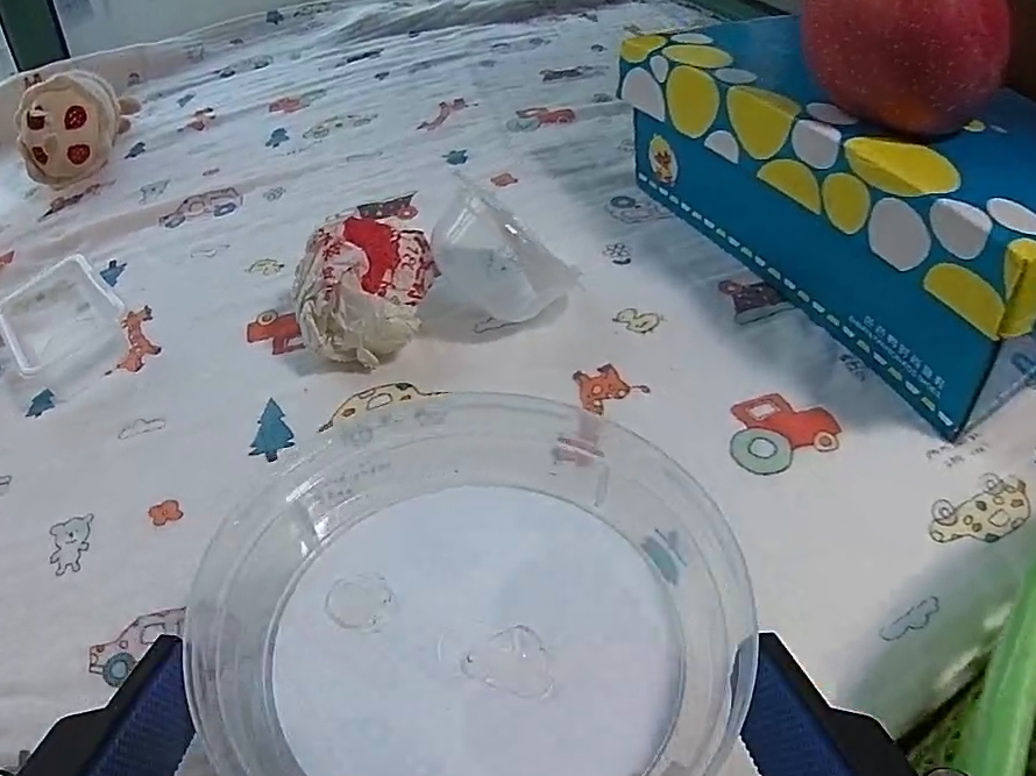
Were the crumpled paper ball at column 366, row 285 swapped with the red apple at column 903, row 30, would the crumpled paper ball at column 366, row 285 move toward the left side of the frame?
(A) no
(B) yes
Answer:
A
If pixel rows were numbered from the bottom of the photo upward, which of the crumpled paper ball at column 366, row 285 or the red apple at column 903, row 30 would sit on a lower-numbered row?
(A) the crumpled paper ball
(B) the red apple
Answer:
A
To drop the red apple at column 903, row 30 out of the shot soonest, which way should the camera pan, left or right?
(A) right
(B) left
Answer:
B
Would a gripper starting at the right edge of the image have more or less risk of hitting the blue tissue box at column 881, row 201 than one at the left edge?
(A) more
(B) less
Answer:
A
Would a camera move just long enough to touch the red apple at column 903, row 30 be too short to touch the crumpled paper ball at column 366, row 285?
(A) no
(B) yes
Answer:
B
